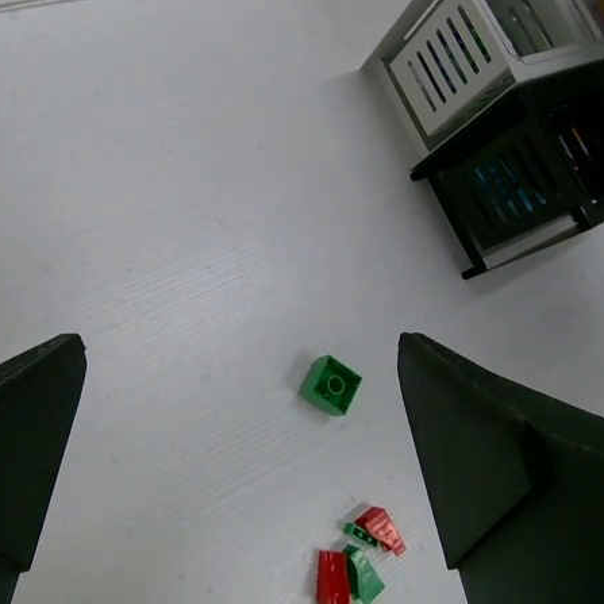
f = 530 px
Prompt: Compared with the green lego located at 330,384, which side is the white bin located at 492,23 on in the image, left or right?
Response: right

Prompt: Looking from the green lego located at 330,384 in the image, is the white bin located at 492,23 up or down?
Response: up

